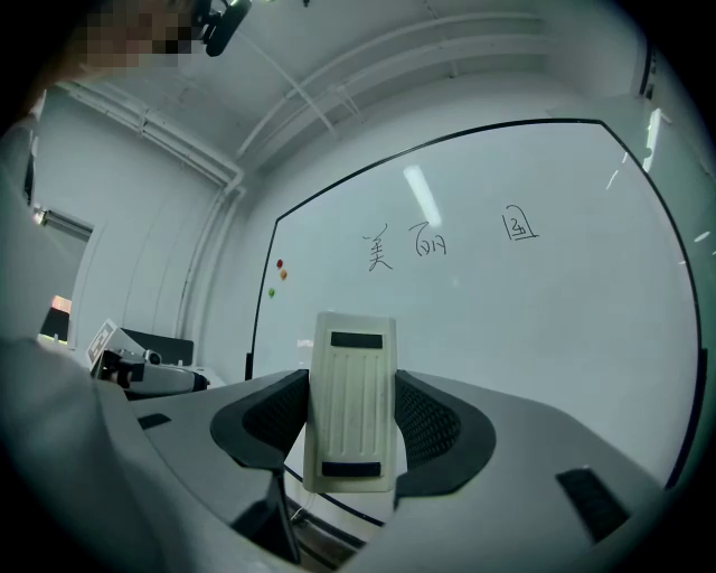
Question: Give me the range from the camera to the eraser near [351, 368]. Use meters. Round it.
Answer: The eraser near [351, 368] sits about 0.09 meters away.

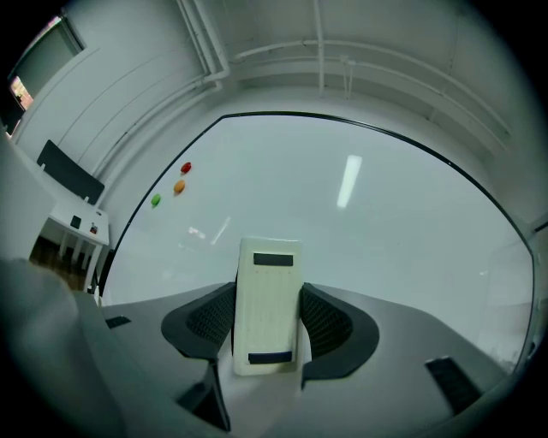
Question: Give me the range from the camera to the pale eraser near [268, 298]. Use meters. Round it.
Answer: The pale eraser near [268, 298] sits about 0.09 meters away.

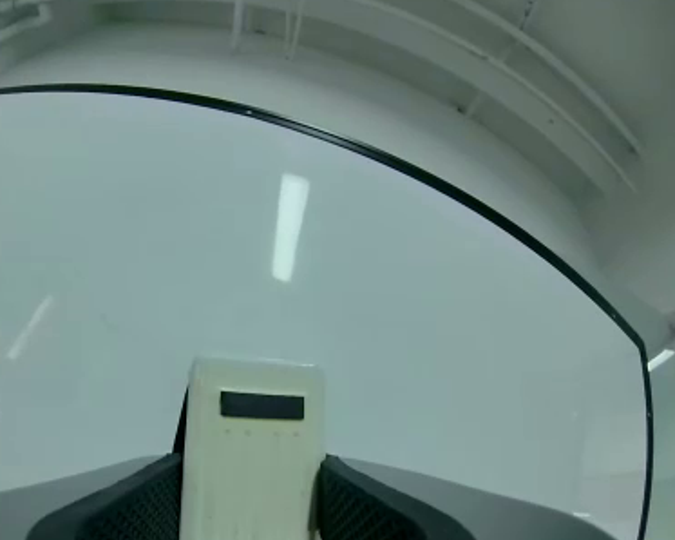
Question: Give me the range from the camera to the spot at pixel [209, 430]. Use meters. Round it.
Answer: The spot at pixel [209, 430] sits about 0.08 meters away.

